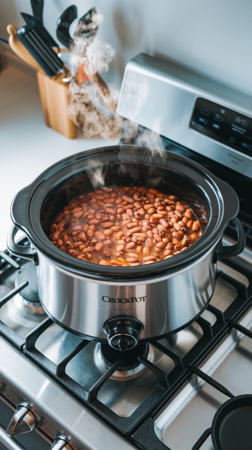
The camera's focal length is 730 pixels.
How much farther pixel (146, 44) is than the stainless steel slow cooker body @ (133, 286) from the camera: 0.46 metres.
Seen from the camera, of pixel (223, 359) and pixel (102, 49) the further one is pixel (102, 49).
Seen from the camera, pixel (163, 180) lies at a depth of 1.39 metres.
